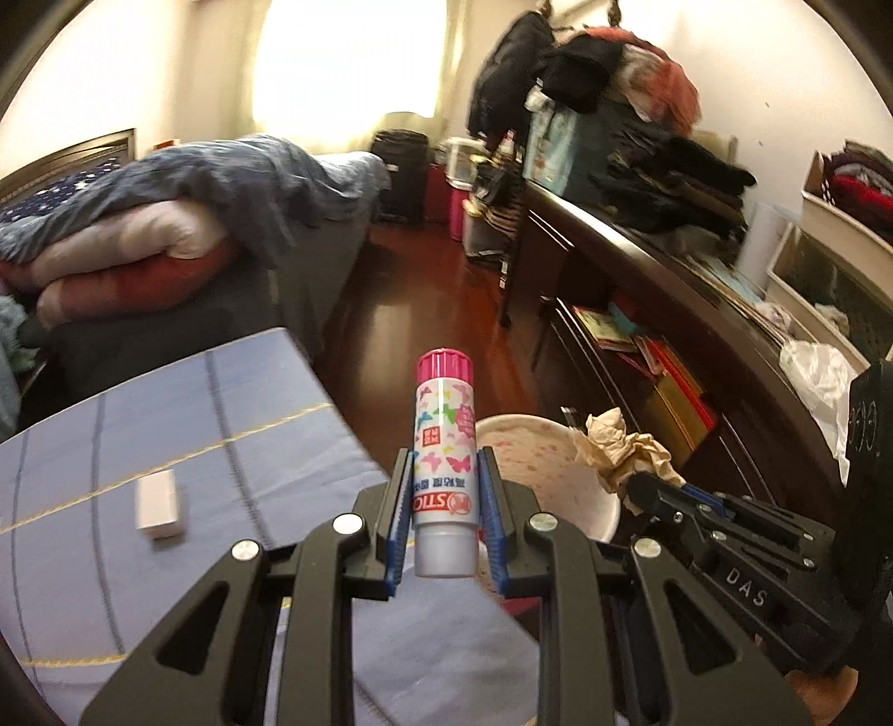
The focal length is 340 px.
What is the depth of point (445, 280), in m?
1.787
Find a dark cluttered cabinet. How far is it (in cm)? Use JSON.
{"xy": [697, 313], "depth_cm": 40.7}
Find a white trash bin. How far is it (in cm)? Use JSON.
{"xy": [581, 492], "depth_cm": 43.1}
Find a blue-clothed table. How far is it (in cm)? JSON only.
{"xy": [167, 447], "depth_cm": 23.5}
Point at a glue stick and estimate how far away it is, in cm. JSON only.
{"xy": [445, 447], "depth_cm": 11.2}
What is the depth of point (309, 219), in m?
0.677
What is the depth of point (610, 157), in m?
0.619
